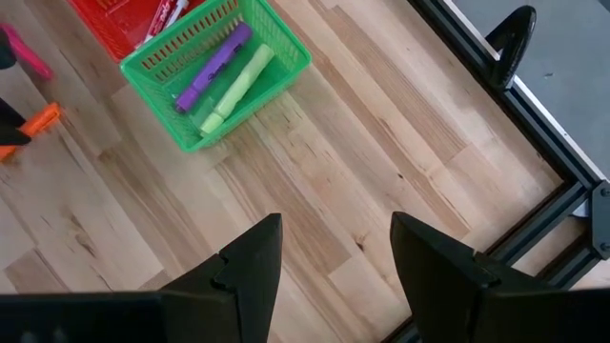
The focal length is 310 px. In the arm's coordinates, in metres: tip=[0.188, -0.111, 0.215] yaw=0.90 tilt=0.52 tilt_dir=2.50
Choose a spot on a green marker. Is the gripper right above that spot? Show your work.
Green marker: pixel (263, 55)
Going straight down, the gripper lands at: (323, 221)
Error right in the picture ≈ -0.066 m
Error up in the picture ≈ 0.178 m
Picture right, in the arm's axes = (cos(yaw), sin(yaw)) = (cos(0.90), sin(0.90)) = (0.622, 0.783)
Picture up, in the arm's axes = (-sin(yaw), cos(yaw)) = (-0.783, 0.622)
Move = error right × picture right + error up × picture up = -0.066 × (0.622, 0.783) + 0.178 × (-0.783, 0.622) = (-0.180, 0.059) m
Goal = tip + move = (0.188, -0.111) + (-0.180, 0.059) = (0.008, -0.052) m
Distance to move = √((-0.180)² + 0.059²) = 0.189 m
Lined up (within 0.02 m)? 0.189 ≥ 0.02, so no
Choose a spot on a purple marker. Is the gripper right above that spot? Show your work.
Purple marker: pixel (240, 36)
Going straight down, the gripper lands at: (323, 221)
Error right in the picture ≈ -0.092 m
Error up in the picture ≈ 0.200 m
Picture right, in the arm's axes = (cos(yaw), sin(yaw)) = (cos(0.90), sin(0.90)) = (0.622, 0.783)
Picture up, in the arm's axes = (-sin(yaw), cos(yaw)) = (-0.783, 0.622)
Move = error right × picture right + error up × picture up = -0.092 × (0.622, 0.783) + 0.200 × (-0.783, 0.622) = (-0.214, 0.052) m
Goal = tip + move = (0.188, -0.111) + (-0.214, 0.052) = (-0.026, -0.059) m
Distance to move = √((-0.214)² + 0.052²) = 0.220 m
Lined up (within 0.02 m)? 0.220 ≥ 0.02, so no
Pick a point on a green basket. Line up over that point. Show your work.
Green basket: pixel (162, 68)
Going straight down, the gripper lands at: (323, 221)
Error right in the picture ≈ -0.170 m
Error up in the picture ≈ 0.158 m
Picture right, in the arm's axes = (cos(yaw), sin(yaw)) = (cos(0.90), sin(0.90)) = (0.622, 0.783)
Picture up, in the arm's axes = (-sin(yaw), cos(yaw)) = (-0.783, 0.622)
Move = error right × picture right + error up × picture up = -0.170 × (0.622, 0.783) + 0.158 × (-0.783, 0.622) = (-0.229, -0.035) m
Goal = tip + move = (0.188, -0.111) + (-0.229, -0.035) = (-0.041, -0.146) m
Distance to move = √((-0.229)² + (-0.035)²) = 0.232 m
Lined up before moving (within 0.02 m)? 0.232 ≥ 0.02, so no
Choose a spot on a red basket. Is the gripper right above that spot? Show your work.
Red basket: pixel (117, 19)
Going straight down, the gripper lands at: (323, 221)
Error right in the picture ≈ -0.237 m
Error up in the picture ≈ 0.227 m
Picture right, in the arm's axes = (cos(yaw), sin(yaw)) = (cos(0.90), sin(0.90)) = (0.622, 0.783)
Picture up, in the arm's axes = (-sin(yaw), cos(yaw)) = (-0.783, 0.622)
Move = error right × picture right + error up × picture up = -0.237 × (0.622, 0.783) + 0.227 × (-0.783, 0.622) = (-0.325, -0.044) m
Goal = tip + move = (0.188, -0.111) + (-0.325, -0.044) = (-0.137, -0.155) m
Distance to move = √((-0.325)² + (-0.044)²) = 0.328 m
Lined up (within 0.02 m)? 0.328 ≥ 0.02, so no
